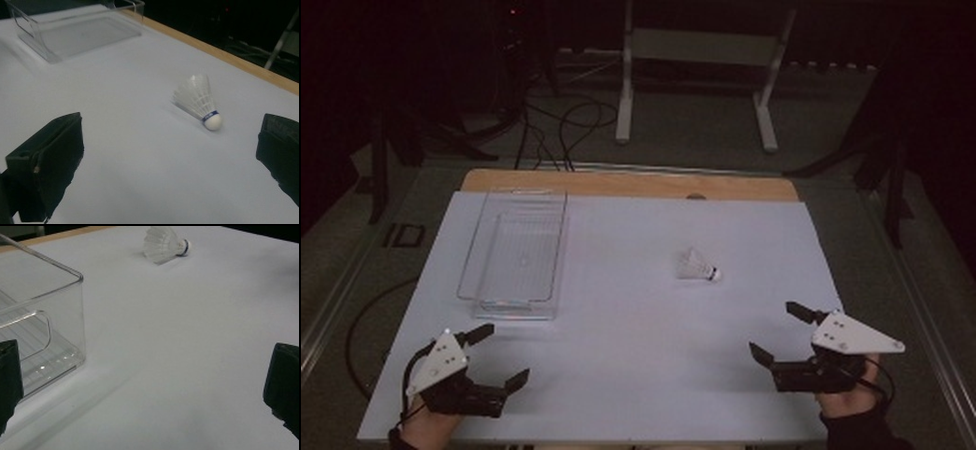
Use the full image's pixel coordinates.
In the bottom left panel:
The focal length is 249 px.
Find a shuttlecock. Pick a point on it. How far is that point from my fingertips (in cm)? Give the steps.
Where the fingertips would meet: at (140, 358), depth ≈ 11.4 cm
Shuttlecock: at (165, 243), depth ≈ 39.6 cm
Forward = object depth - fingertip depth = 39.6 - 11.4 = 28.2 cm
Right of the fingertips ≈ 6.4 cm
Down from the fingertips ≈ -16.4 cm
Straight-line distance = √(forward² + right² + down²) = √(28.2² + 6.4² + (-16.4)²) = 33.2 cm
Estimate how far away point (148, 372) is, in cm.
21.2
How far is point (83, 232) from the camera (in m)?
0.528
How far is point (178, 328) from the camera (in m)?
0.264
